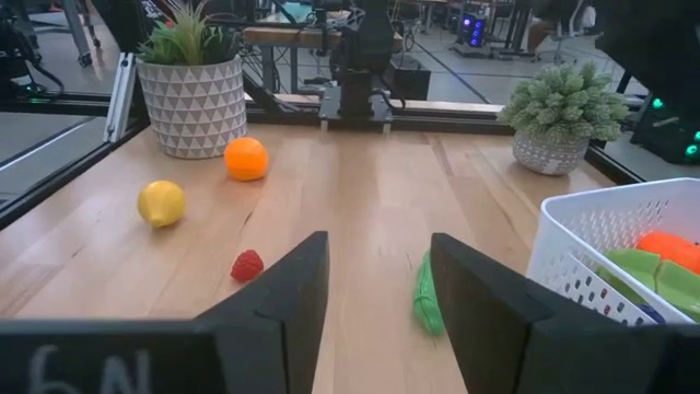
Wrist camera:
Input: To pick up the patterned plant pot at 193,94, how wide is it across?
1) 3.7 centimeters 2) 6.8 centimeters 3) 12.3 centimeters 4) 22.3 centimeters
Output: 3) 12.3 centimeters
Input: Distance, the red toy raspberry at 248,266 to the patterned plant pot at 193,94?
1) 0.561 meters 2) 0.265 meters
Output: 2) 0.265 meters
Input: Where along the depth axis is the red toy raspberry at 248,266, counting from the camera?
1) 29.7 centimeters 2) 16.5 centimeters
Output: 1) 29.7 centimeters
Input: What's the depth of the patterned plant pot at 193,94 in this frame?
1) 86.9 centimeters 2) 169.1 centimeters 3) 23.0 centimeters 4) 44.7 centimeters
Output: 4) 44.7 centimeters
